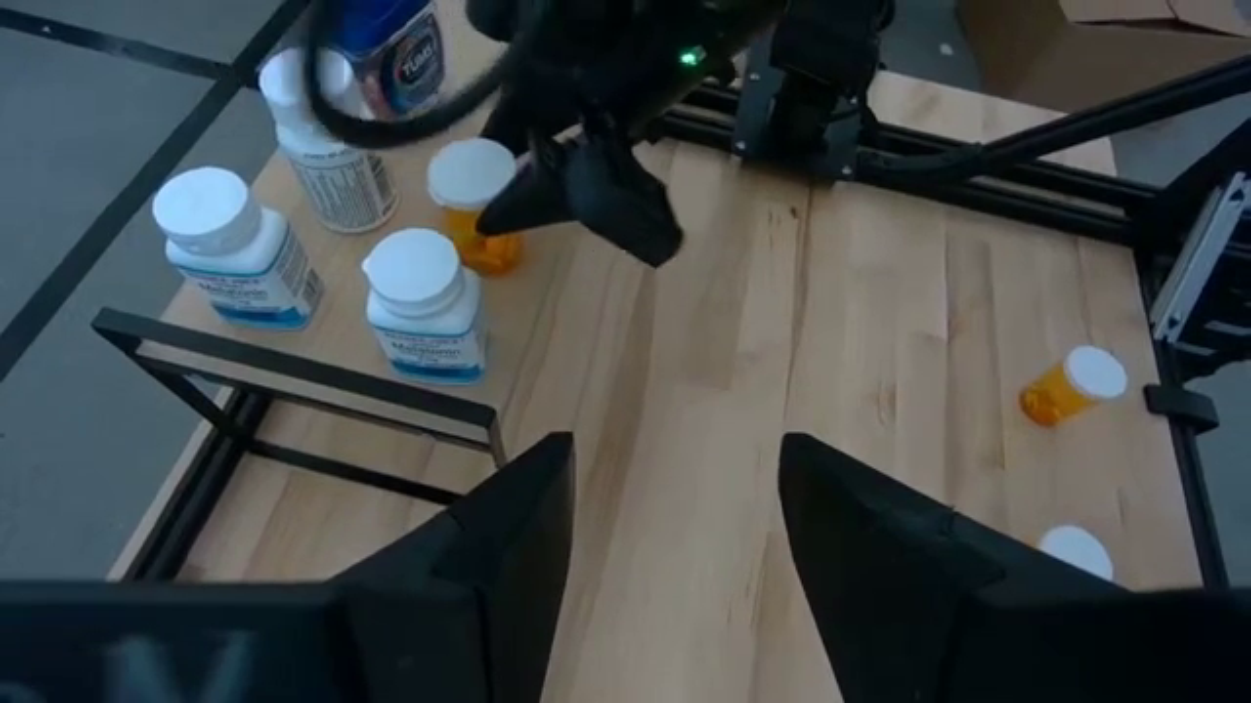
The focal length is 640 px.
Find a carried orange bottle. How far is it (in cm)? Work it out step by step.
Pixel: (472, 172)
Edge pixels: (468, 139), (481, 271)
Size in pixels = sqrt((481 - 468)^2 + (271 - 139)^2) = 133 px
Actual size ≈ 7.2 cm
Distance from the camera = focal length * actual size / size in pixels = 640 * 7.2 / 133 = 34.6 cm
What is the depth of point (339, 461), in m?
0.459
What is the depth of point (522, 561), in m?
0.070
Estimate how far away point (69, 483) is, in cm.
122.8
